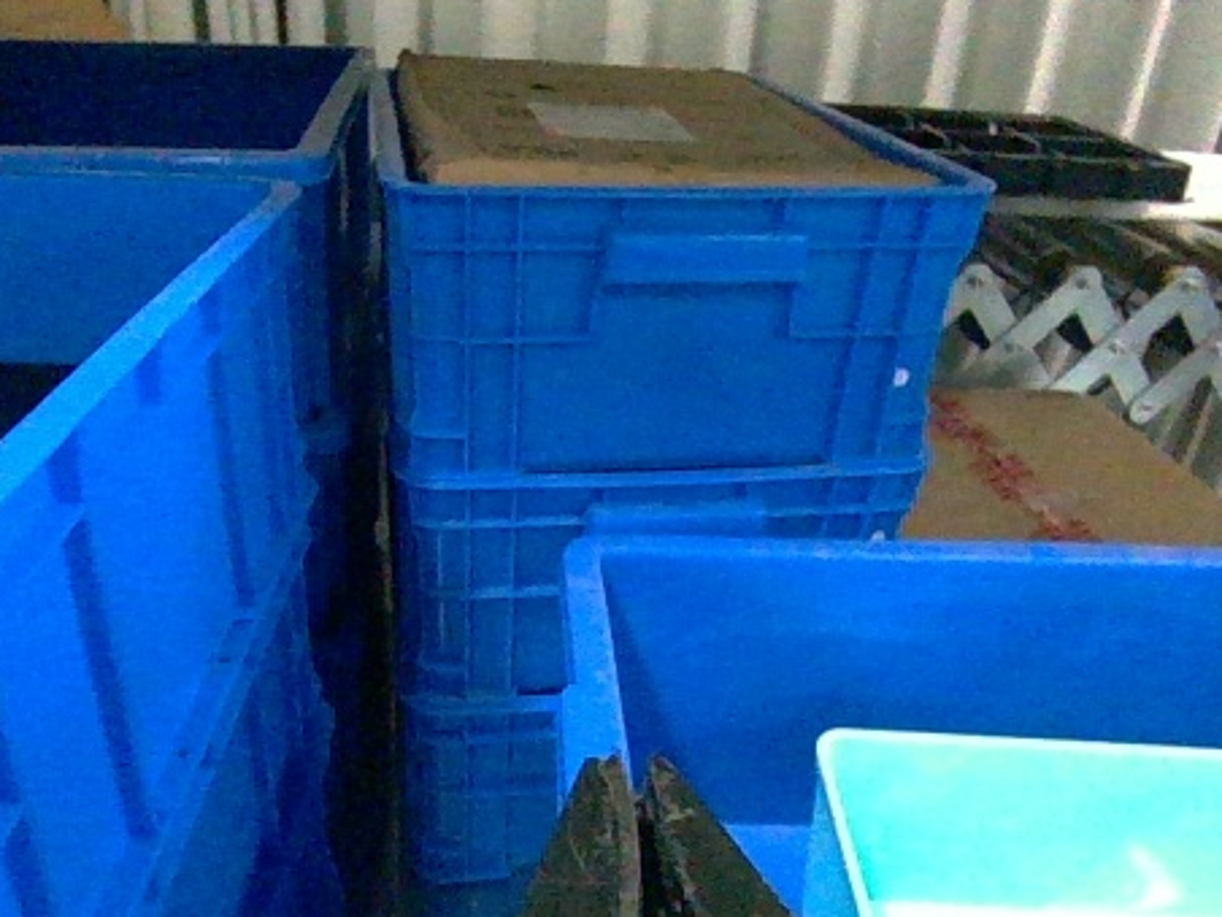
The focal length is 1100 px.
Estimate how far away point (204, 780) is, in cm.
41.1
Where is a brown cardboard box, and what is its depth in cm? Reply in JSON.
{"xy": [487, 120], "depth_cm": 68.0}
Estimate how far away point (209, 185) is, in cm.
55.5
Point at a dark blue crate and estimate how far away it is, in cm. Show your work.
Pixel: (585, 328)
Opposite edges: (391, 274), (950, 288)
Size in the image = sqrt((950 - 391)^2 + (288 - 274)^2) = 559 px
Real size ≈ 30.5 cm
Distance from the camera = focal length * real size / size in the image = 1100 * 30.5 / 559 = 60.0 cm
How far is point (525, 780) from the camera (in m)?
0.74
